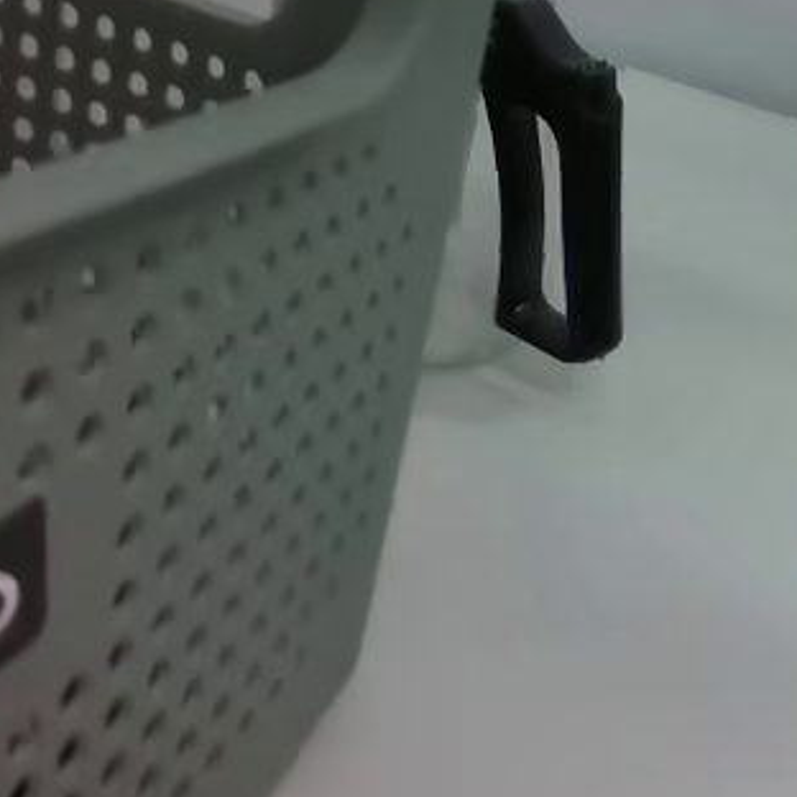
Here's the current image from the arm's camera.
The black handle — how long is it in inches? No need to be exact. 4
